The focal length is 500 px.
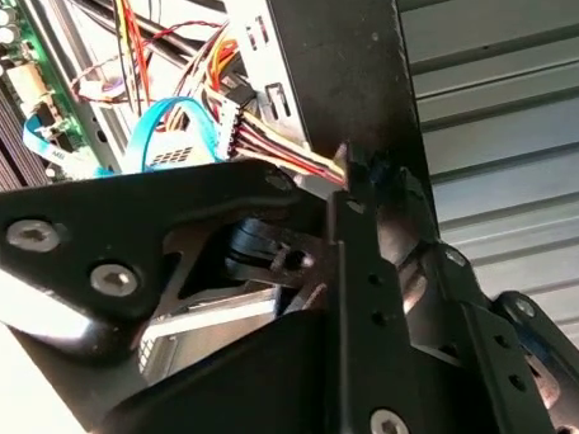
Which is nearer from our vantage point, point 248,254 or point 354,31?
point 248,254

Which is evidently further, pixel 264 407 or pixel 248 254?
pixel 248 254

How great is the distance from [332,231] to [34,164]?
293 millimetres

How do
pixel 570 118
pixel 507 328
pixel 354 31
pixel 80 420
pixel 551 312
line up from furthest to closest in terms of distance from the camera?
1. pixel 551 312
2. pixel 570 118
3. pixel 354 31
4. pixel 507 328
5. pixel 80 420

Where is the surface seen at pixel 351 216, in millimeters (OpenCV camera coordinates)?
(14, 0, 110)

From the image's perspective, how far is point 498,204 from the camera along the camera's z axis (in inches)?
14.38

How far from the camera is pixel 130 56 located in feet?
0.818

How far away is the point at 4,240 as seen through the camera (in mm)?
72

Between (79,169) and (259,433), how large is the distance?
25.8 cm

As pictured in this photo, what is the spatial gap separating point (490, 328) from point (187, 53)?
21.2 cm

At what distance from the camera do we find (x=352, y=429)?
0.062 m

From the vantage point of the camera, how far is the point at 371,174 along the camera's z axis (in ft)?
0.489

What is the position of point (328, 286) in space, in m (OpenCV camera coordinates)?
(0.007, 0.013, 0.092)

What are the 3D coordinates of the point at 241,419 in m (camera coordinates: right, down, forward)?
(-0.006, 0.026, 0.065)

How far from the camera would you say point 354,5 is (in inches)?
5.58

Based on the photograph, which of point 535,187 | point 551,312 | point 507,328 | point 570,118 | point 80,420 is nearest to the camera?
point 80,420

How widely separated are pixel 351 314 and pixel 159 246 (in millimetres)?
33

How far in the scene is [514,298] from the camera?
0.117m

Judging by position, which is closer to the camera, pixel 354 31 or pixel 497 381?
pixel 497 381

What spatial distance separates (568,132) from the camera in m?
0.335

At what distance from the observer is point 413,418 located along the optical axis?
0.223ft

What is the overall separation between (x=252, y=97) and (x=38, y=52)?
0.213 meters

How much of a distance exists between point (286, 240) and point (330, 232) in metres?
0.014
